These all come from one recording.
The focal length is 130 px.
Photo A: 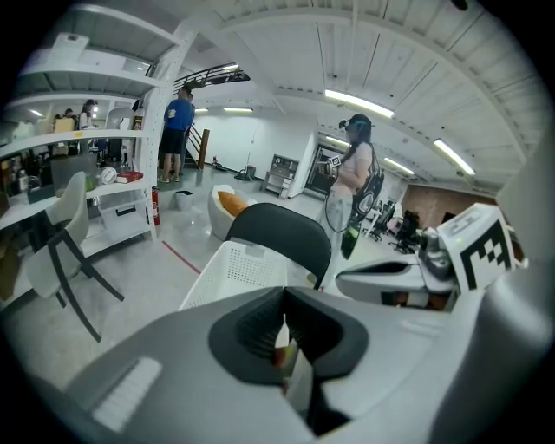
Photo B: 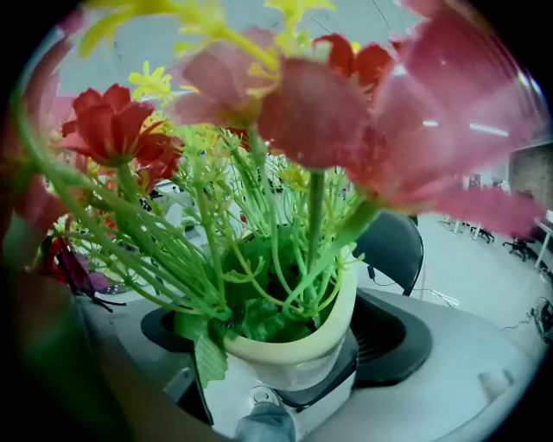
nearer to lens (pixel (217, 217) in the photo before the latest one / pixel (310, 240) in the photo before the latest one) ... Pixel (310, 240) in the photo before the latest one
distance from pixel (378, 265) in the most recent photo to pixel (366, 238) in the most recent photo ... 8.5 centimetres
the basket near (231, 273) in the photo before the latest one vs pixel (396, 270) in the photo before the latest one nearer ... Pixel (396, 270) in the photo before the latest one
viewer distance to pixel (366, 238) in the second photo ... 34.8 centimetres
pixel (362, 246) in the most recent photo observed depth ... 35.6 centimetres
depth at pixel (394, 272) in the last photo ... 26.5 centimetres
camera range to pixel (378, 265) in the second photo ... 30.9 centimetres
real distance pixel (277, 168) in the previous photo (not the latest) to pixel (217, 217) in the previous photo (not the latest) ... 329.3 centimetres
